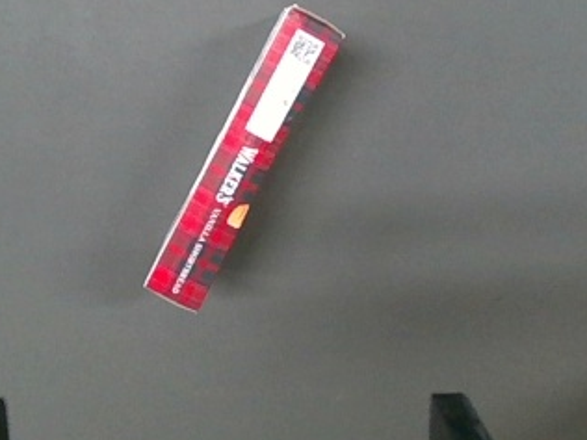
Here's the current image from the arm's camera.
### What's the z-distance of the spot at (285, 179) from the camera, in centimetres?
around 56.0 cm

### Could you estimate how far the spot at (309, 413) is from the camera, in centimetres?
around 60.2 cm

### If you stretched a string from the spot at (346, 77) straight to the spot at (309, 413), how long would it be, in centimetres?
around 27.4 cm

### Where along the depth axis is the spot at (346, 77), counting from the camera, in centimetres?
around 54.4 cm

